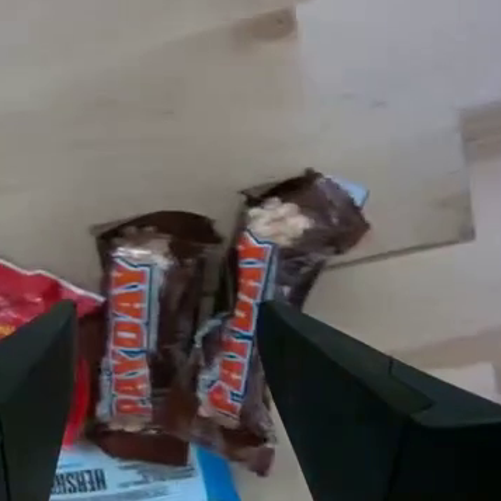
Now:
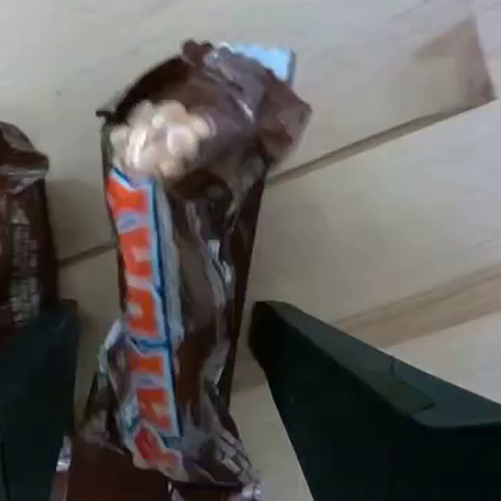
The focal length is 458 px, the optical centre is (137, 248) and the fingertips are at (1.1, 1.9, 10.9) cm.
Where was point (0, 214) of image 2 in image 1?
[190, 270]
